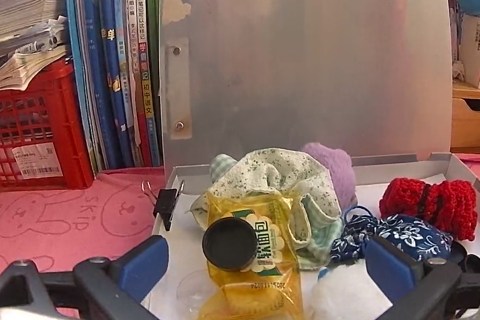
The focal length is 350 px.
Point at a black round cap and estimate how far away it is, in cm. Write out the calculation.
Pixel: (229, 245)
Edge pixels: (202, 244), (257, 244)
Size in the image = 257 − 202 = 55 px
Actual size ≈ 3.4 cm
Distance from the camera = focal length × actual size / size in the image = 350 × 3.4 / 55 = 21.6 cm
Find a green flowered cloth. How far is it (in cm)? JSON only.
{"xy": [278, 170], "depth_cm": 29.4}
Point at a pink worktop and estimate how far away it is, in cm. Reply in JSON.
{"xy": [14, 231], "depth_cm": 27.9}
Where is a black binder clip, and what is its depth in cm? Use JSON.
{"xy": [167, 203], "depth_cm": 27.6}
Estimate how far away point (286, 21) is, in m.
0.333
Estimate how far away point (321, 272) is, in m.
0.242
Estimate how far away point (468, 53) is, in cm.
40.7
